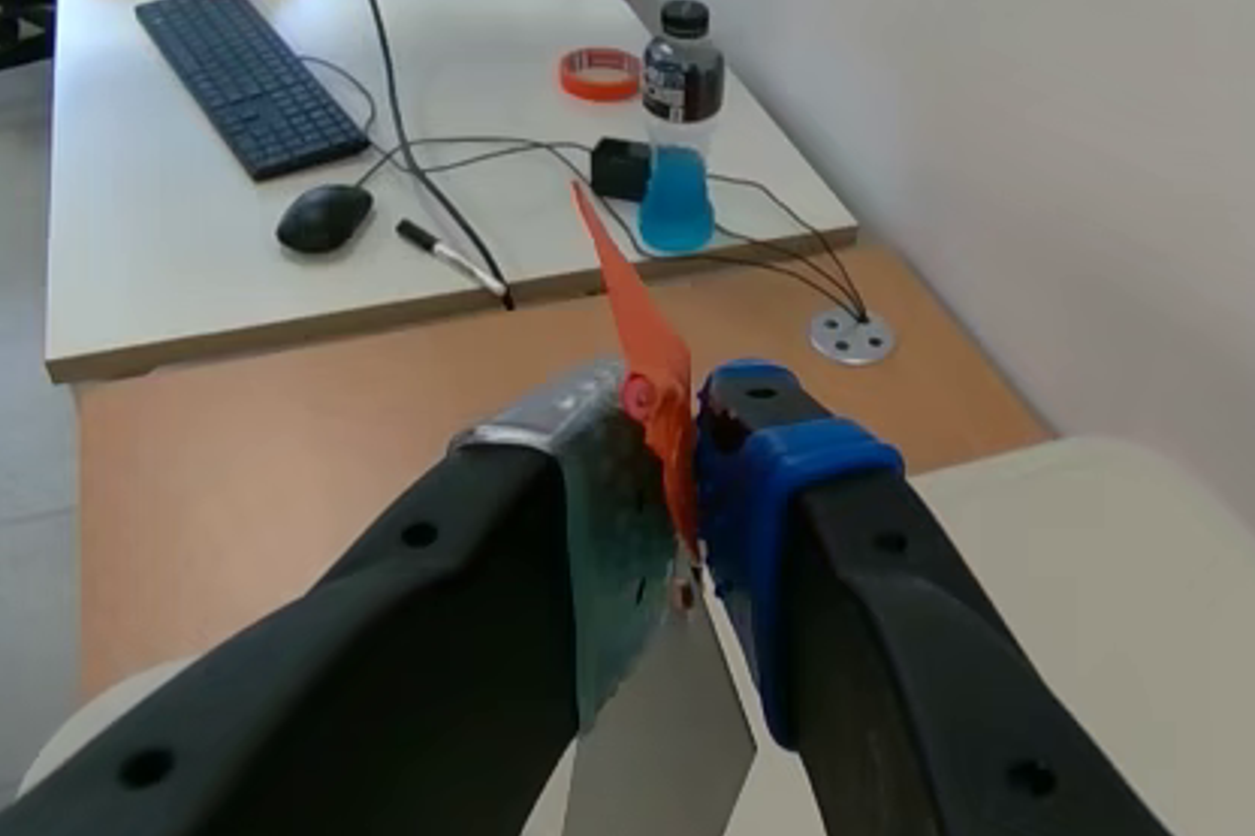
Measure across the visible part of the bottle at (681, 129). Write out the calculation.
Real span: about 22.2 cm
Edge pixels: (679, 252), (684, 1)
Span in the image = sqrt((684 - 679)^2 + (252 - 1)^2) = 251 px
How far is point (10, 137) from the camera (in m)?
2.281
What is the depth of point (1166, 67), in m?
0.755
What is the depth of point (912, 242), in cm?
109.0
